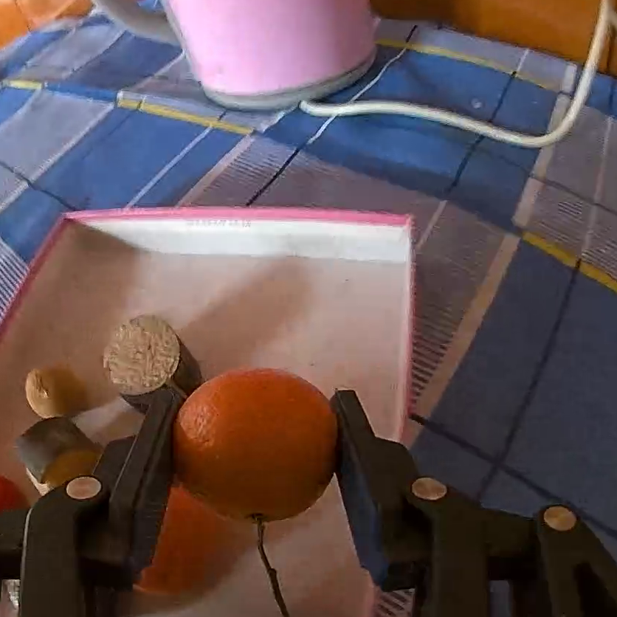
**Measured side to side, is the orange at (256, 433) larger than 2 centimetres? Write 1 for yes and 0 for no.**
1

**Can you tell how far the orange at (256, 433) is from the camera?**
9.4 centimetres

